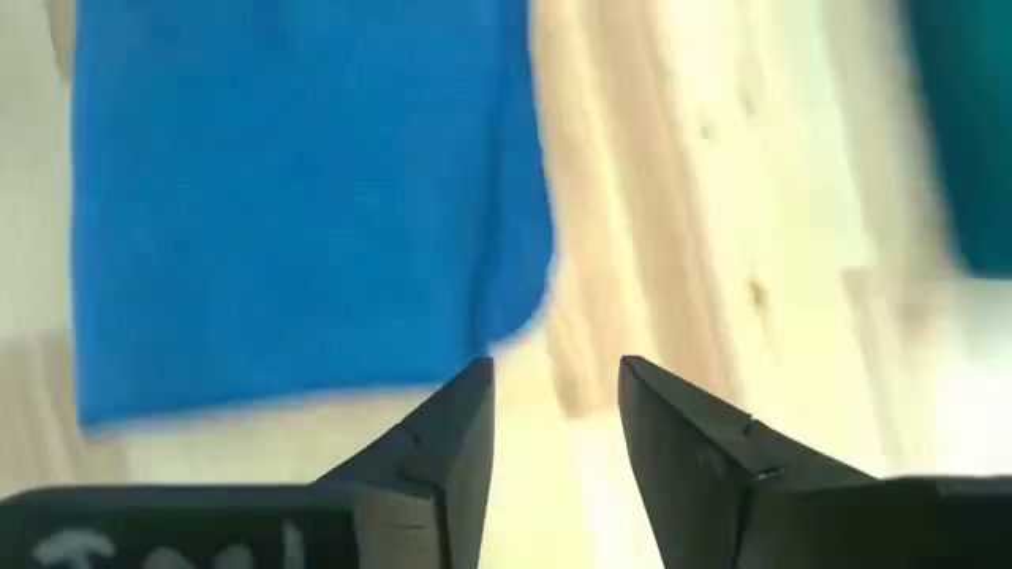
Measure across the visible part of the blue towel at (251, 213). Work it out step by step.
Actual size: about 14.6 cm
Endpoints: (73, 213), (547, 213)
Apparent size = 547 - 73 = 474 px
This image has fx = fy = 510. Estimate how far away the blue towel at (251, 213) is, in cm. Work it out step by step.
Depth = focal length * actual size / apparent size = 510 * 14.6 / 474 = 15.7 cm
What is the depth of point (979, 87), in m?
0.246
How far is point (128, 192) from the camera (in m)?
0.149
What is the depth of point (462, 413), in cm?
7.7
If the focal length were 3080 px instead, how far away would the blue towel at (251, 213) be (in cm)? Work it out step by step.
Depth = focal length * actual size / apparent size = 3080 * 14.6 / 474 = 94.9 cm
